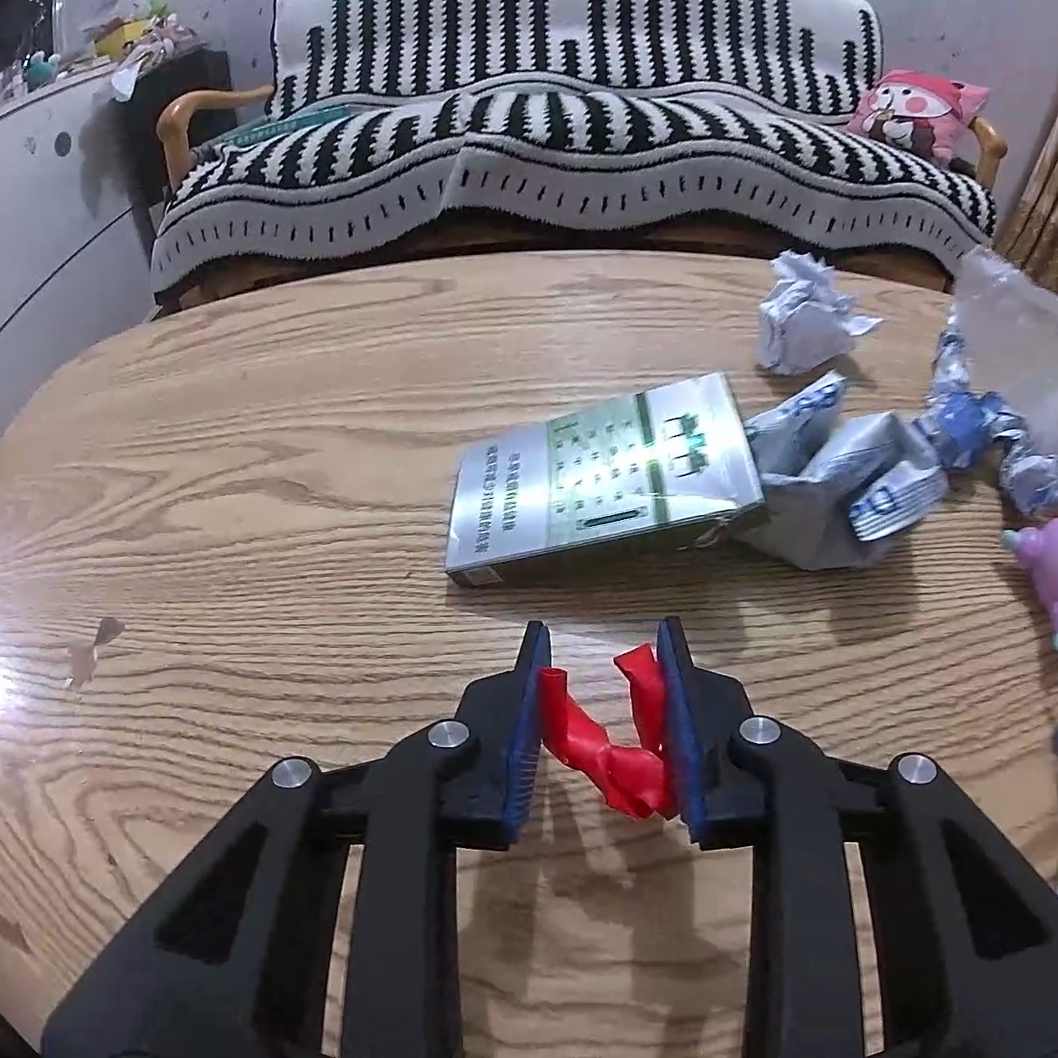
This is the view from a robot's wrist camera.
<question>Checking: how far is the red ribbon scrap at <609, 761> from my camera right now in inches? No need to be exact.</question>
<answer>4 in</answer>
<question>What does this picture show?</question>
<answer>A black two-jawed gripper is over a wooden table scattered with a flat box and crumpled wrappers, with a patterned sofa behind it.</answer>
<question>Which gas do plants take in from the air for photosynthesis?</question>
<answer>Carbon dioxide.</answer>
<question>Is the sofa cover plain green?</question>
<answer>No, it's black and white patterned.</answer>
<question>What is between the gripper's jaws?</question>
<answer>A twisted red strip.</answer>
